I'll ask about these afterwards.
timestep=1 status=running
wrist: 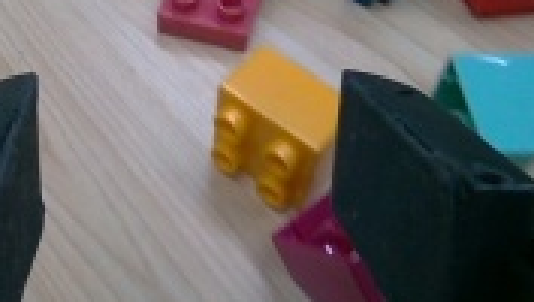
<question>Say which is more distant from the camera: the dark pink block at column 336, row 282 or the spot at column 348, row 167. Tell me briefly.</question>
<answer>I think the dark pink block at column 336, row 282.</answer>
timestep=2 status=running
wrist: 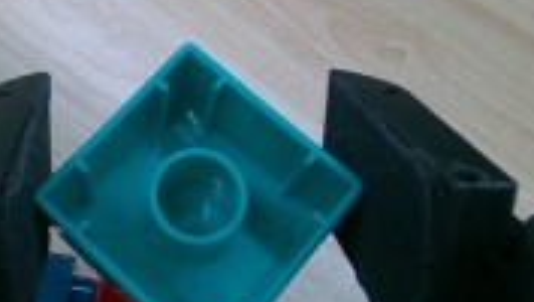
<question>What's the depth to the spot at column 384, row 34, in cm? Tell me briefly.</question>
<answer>23.8 centimeters or so.</answer>
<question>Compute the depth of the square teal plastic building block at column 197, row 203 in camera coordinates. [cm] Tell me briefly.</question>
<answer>The camera is 9.2 centimeters from the square teal plastic building block at column 197, row 203.</answer>
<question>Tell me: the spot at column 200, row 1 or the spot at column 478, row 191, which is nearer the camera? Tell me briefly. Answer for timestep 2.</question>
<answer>Closer: the spot at column 478, row 191</answer>
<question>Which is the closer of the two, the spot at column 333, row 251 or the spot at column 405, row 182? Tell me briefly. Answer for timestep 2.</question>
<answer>The spot at column 405, row 182, it seems.</answer>
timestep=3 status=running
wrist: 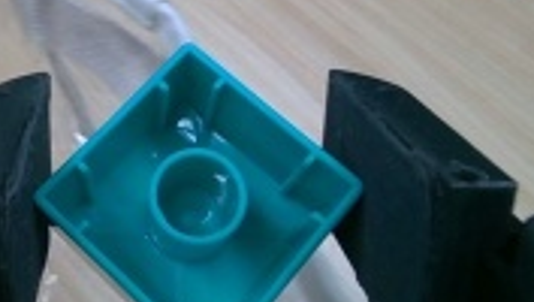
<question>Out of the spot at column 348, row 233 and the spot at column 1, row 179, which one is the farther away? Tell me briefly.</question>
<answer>The spot at column 348, row 233, I'd say.</answer>
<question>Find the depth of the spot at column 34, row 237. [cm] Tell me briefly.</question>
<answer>Approximately 8.3 centimeters.</answer>
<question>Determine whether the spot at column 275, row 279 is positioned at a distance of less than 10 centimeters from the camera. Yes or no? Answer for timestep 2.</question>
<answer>Yes</answer>
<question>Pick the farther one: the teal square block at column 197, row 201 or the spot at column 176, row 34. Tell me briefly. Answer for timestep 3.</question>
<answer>The farther one is the spot at column 176, row 34.</answer>
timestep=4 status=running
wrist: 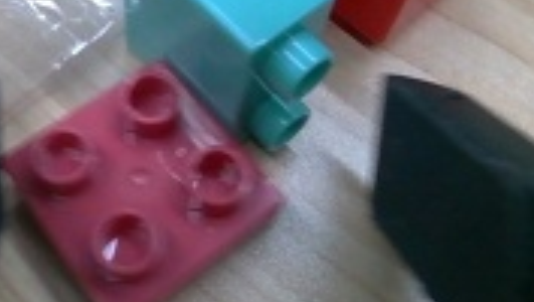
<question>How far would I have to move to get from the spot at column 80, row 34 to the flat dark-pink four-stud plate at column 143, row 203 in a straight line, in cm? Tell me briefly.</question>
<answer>About 4.0 centimeters, straight-line.</answer>
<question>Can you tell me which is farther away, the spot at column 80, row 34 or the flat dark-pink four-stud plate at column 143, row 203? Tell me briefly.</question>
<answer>The spot at column 80, row 34 is the more distant one.</answer>
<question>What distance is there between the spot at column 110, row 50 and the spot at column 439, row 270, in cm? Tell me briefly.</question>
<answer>About 6.7 centimeters, straight-line.</answer>
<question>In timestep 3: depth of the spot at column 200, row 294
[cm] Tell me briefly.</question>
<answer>About 8.8 centimeters.</answer>
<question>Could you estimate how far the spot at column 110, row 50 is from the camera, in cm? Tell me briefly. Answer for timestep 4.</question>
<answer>11.8 centimeters, roughly.</answer>
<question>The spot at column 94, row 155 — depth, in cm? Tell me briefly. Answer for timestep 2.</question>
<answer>Somewhere near 8.7 centimeters.</answer>
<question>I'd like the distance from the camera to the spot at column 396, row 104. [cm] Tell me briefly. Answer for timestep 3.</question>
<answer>I'd say 9.6 centimeters.</answer>
